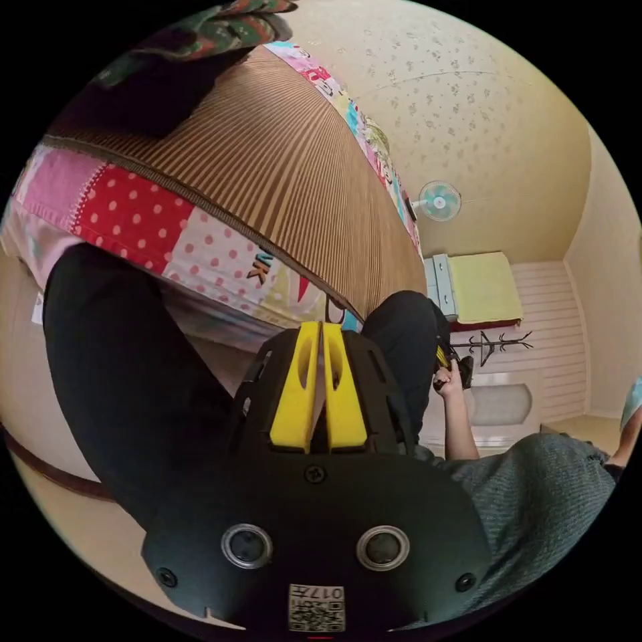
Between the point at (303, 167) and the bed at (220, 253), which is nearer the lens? Pretty sure it's the bed at (220, 253).
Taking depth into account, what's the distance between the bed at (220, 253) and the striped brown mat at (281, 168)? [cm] 19.0 cm
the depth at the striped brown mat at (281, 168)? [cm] It's about 23.1 cm away.
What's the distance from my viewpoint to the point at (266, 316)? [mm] The point at (266, 316) sits about 248 mm away.
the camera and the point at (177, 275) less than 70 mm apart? No.
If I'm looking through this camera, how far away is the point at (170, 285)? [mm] That's 163 mm.
